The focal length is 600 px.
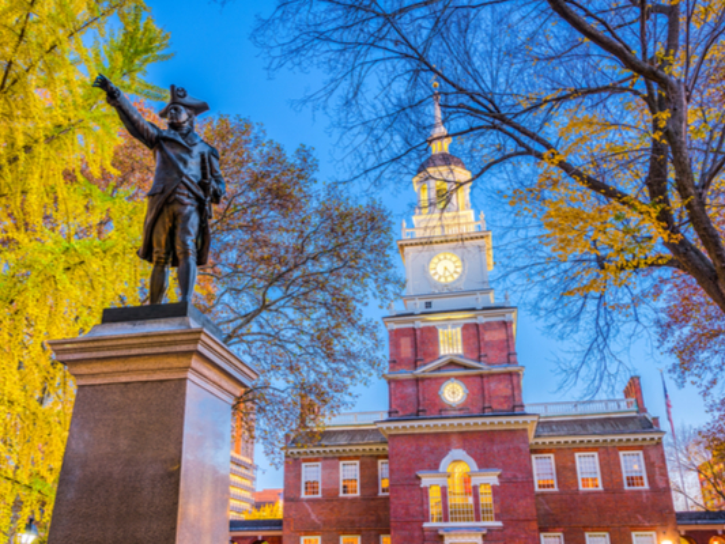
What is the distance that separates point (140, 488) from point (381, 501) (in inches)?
1194

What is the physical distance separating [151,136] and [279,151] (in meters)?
9.73

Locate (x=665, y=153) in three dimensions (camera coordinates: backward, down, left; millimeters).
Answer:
(-8732, -1692, -4301)

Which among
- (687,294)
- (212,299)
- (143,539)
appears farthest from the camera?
(687,294)

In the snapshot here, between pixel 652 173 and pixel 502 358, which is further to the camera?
pixel 502 358

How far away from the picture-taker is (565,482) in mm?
31903

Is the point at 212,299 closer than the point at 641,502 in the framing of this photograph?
Yes

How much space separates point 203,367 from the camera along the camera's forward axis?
14.5 feet

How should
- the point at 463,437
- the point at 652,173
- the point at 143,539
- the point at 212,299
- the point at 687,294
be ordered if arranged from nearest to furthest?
1. the point at 143,539
2. the point at 652,173
3. the point at 212,299
4. the point at 687,294
5. the point at 463,437

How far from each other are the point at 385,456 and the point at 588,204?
85.4 ft

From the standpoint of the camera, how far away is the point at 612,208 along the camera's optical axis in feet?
28.5

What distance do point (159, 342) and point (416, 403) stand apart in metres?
28.8

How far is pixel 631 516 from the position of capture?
30.6 meters

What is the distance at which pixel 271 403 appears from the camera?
1473cm

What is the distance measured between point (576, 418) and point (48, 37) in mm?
33376

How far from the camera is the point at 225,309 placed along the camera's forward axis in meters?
14.6

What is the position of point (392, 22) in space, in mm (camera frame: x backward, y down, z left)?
(-8450, -3520, -414)

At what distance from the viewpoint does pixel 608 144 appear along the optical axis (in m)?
9.30

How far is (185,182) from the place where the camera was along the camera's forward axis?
503cm

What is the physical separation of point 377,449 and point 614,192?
2660 centimetres

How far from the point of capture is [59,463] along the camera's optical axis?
7.09m

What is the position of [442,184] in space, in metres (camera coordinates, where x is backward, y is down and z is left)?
(-10.03, -1.46, -1.33)

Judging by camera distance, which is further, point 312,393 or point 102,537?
point 312,393
